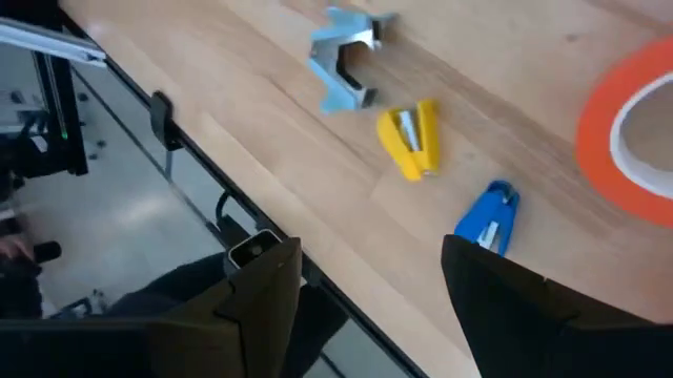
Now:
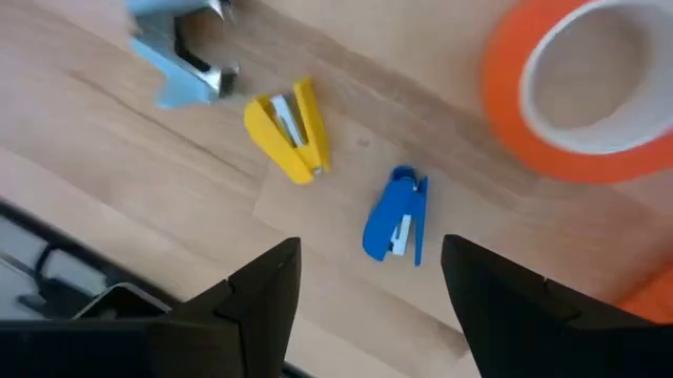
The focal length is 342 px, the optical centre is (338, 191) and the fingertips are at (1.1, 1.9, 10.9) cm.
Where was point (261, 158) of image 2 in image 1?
[384, 156]
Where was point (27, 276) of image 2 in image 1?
[213, 210]
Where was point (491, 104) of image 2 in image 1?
[583, 140]
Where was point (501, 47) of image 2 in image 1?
[597, 96]
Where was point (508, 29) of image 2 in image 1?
[606, 82]
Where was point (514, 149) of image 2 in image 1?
[597, 181]
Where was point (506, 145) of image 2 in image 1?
[589, 176]
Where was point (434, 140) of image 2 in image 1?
[532, 162]
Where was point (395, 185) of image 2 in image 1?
[489, 195]
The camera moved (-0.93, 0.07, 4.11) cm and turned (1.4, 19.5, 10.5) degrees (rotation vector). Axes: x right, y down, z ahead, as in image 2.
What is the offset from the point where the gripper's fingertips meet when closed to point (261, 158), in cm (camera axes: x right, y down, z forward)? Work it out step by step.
Match in image 1: (384, 156)
Lens distortion: small
With the camera's turn undone = (384, 156) rotated by (-1.4, -19.5, -10.5) degrees = (260, 167)
Disparity in y = 167 - 158 = 9 px, too small to triangulate
Depth by eye ≈ 16.1 cm
Right of the camera = (x - centre x) × depth / focal length = (261 - 338) × 16.1 / 342 = -3.6 cm
Down from the camera = (y - centre y) × depth / focal length = (158 - 191) × 16.1 / 342 = -1.6 cm
From the fingertips = (right, down, depth) - fingertips = (-3.6, -1.6, 16.1) - (1.1, 1.9, 10.9) = (-4.7, -3.5, 5.2) cm
Would closing now pinch that exact spot? no
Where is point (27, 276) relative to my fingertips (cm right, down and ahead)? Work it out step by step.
Match in image 1: (213, 210)
Lens distortion: small
With the camera's turn undone = (213, 210) rotated by (-1.4, -19.5, -10.5) degrees = (64, 263)
Disparity in x = 64 - 27 = 37 px
Pixels from centre = 64 - 338 = -274 px
Depth = (focal length × move right - pixels from centre × move ahead) / disparity = (342 × (-0.93) - (-274) × 4.11) / 37 = (-318.06 - (-1126.14)) / 37 = 808.08 / 37 = 21.8 cm
Right of the camera ≈ -20.0 cm
Down from the camera ≈ 5.5 cm
From the fingertips = (right, down, depth) - fingertips = (-20.0, 5.5, 21.8) - (1.1, 1.9, 10.9) = (-21.1, 3.6, 10.9) cm
Would closing now pinch that exact spot? no
